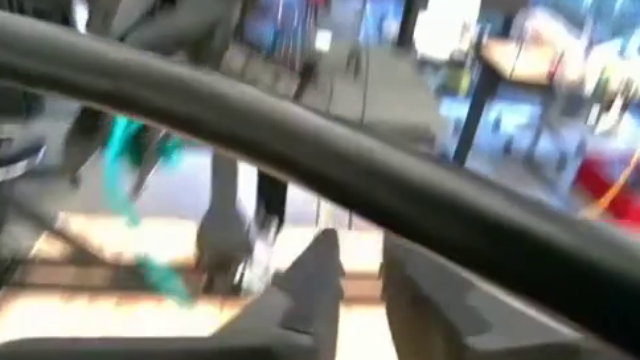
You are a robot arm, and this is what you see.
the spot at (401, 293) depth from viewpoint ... 8.5cm
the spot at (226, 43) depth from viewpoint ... 24.8cm
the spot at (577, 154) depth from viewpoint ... 317.7cm
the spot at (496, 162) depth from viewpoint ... 300.6cm
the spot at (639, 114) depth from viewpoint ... 372.2cm
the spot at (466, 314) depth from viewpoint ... 6.4cm
